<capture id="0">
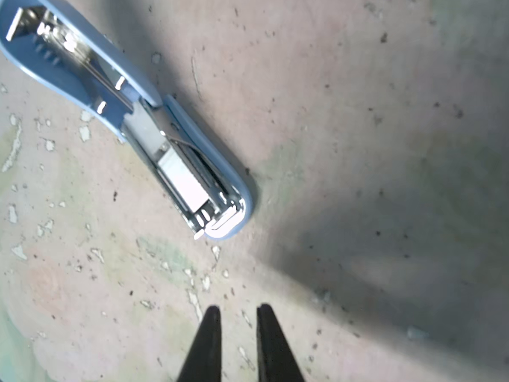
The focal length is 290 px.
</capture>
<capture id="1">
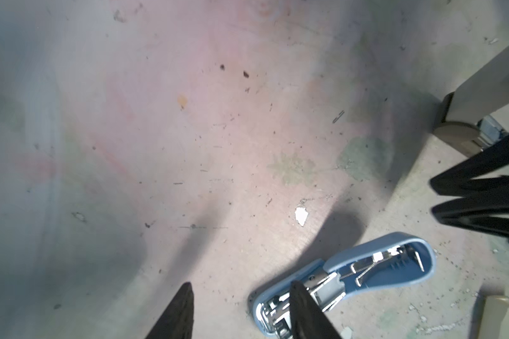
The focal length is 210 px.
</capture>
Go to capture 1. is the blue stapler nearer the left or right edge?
right
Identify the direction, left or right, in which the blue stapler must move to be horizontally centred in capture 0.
right
